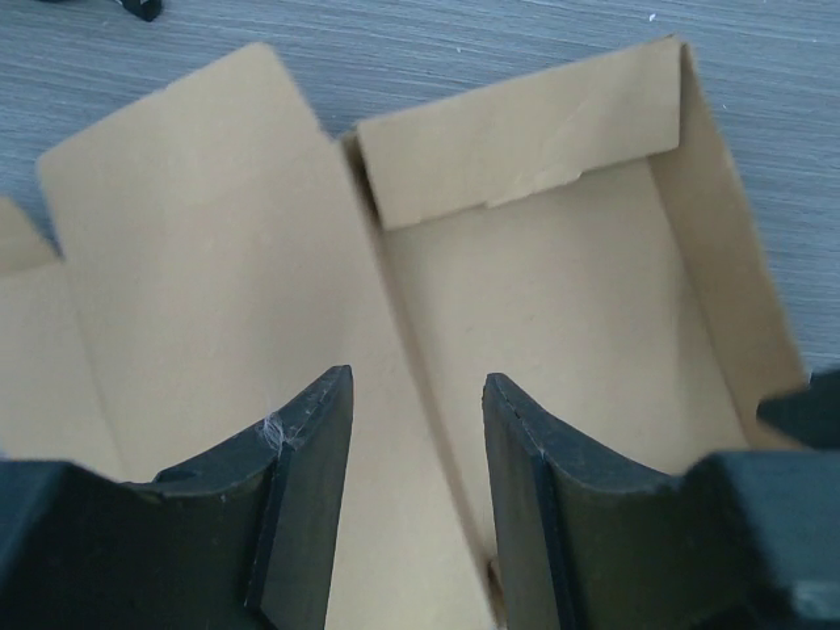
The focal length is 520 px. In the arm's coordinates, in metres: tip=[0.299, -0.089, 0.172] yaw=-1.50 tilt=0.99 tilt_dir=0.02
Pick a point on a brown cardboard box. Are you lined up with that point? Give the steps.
Brown cardboard box: pixel (561, 242)
Where the gripper would land if lowered straight down: (399, 373)
Offset right in the picture ≈ 0.101 m
Offset up in the picture ≈ 0.082 m
Picture right, in the arm's axes = (cos(yaw), sin(yaw)) = (cos(-1.50), sin(-1.50)) = (0.071, -0.997)
Picture up, in the arm's axes = (-sin(yaw), cos(yaw)) = (0.997, 0.071)
Move = offset right · picture right + offset up · picture up = 0.101 · (0.071, -0.997) + 0.082 · (0.997, 0.071) = (0.089, -0.095) m
New position = tip + move = (0.299, -0.089) + (0.089, -0.095) = (0.388, -0.184) m
Distance to move = √(0.089² + (-0.095)²) = 0.130 m
Lined up (within 0.02 m)? 0.130 ≥ 0.02, so no
